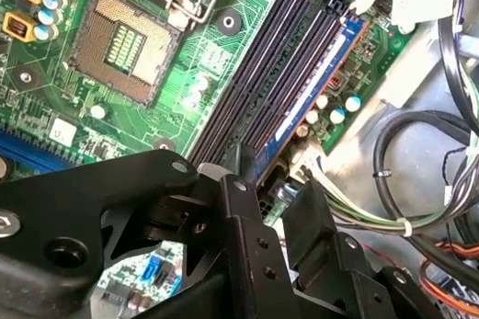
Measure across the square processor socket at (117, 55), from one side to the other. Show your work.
Actual size ≈ 4.2 cm
Edges: (103, 83), (142, 9)
Apparent size = sqrt((142 - 103)^2 + (83 - 9)^2) = 84 px
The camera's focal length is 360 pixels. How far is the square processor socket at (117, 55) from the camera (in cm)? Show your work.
Distance = focal length * actual size / apparent size = 360 * 4.2 / 84 = 18.0 cm
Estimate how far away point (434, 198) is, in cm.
23.9
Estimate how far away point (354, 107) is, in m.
0.188
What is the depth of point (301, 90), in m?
0.186
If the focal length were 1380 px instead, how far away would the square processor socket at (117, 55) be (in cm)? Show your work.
Distance = focal length * actual size / apparent size = 1380 * 4.2 / 84 = 69.0 cm
